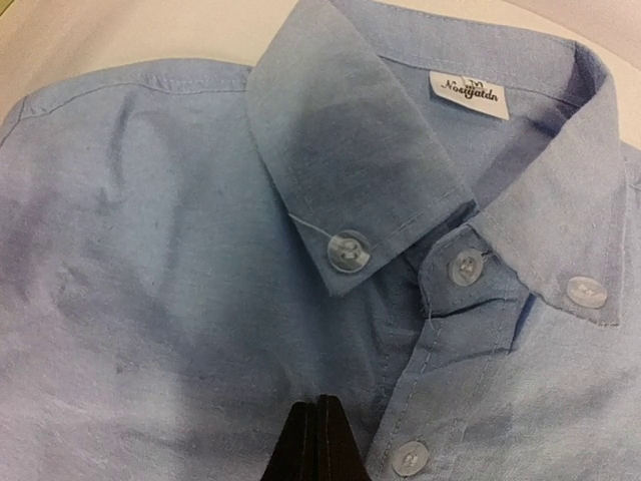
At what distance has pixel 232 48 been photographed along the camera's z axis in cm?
13.8

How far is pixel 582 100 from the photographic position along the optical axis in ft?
0.40

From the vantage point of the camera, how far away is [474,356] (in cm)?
8.9

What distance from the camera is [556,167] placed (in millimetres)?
94

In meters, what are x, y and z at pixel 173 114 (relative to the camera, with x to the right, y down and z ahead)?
(-0.055, -0.050, 0.122)

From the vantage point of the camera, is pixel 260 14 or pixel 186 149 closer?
pixel 186 149

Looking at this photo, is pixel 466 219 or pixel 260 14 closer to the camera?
pixel 466 219

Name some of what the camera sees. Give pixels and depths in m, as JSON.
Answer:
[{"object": "shirt", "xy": [150, 251], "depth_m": 0.105}]

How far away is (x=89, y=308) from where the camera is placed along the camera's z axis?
0.10m

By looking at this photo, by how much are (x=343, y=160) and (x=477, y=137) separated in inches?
2.19

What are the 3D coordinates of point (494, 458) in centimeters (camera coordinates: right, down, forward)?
(5.7, 6.8, 8.3)

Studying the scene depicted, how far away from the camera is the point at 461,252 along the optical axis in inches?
3.68

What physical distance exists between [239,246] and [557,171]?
108 mm

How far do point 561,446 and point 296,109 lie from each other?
0.15 metres

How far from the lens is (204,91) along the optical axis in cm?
12.6

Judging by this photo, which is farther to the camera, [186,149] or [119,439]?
[186,149]

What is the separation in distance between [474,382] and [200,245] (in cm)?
9.4

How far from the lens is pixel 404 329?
0.10 meters
